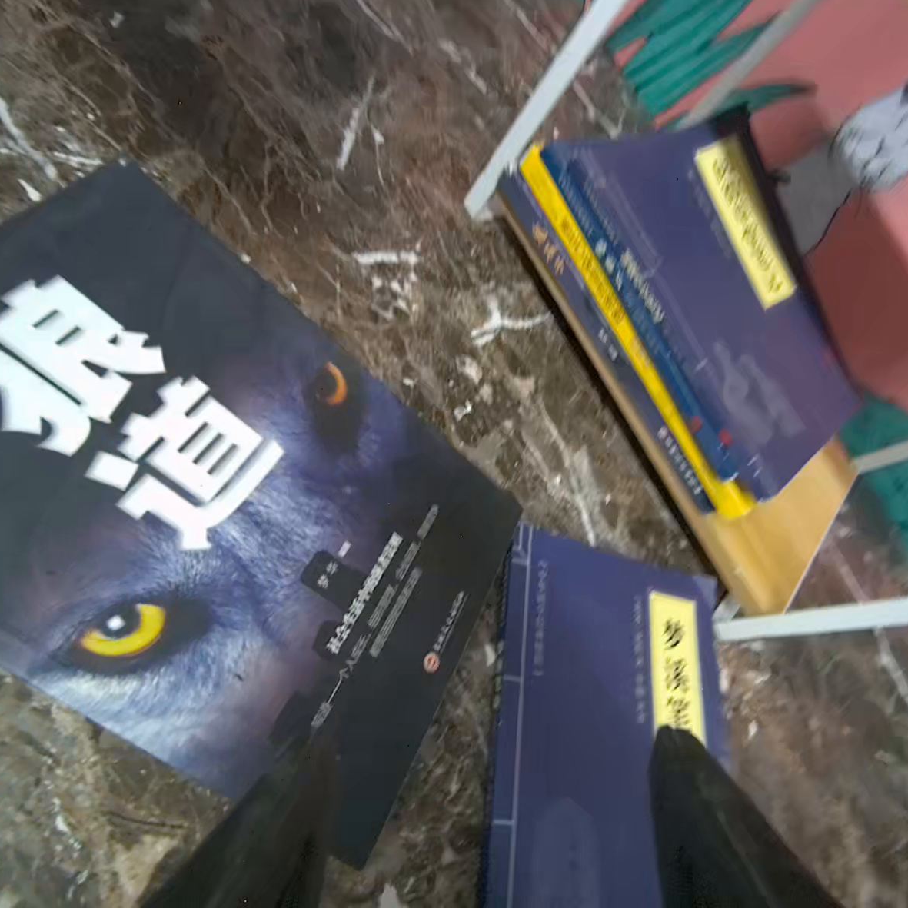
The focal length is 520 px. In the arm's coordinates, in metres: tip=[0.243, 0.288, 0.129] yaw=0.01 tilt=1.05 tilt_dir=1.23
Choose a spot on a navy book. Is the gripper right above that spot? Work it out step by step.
Navy book: at (588, 705)
Going straight down, the gripper lands at: (322, 758)
Offset right in the image ≈ 0.119 m
Offset up in the image ≈ 0.019 m
Image right, in the arm's axes = (cos(yaw), sin(yaw)) = (cos(0.01), sin(0.01)) = (1.000, 0.010)
Image up, in the arm's axes = (-sin(yaw), cos(yaw)) = (-0.010, 1.000)
Move = offset right × image right + offset up × image up = 0.119 × (1.000, 0.010) + 0.019 × (-0.010, 1.000) = (0.119, 0.020) m
Target = tip + move = (0.243, 0.288) + (0.119, 0.020) = (0.362, 0.308) m
Distance to move = √(0.119² + 0.020²) = 0.121 m
Lined up (within 0.02 m)? 0.121 ≥ 0.02, so no
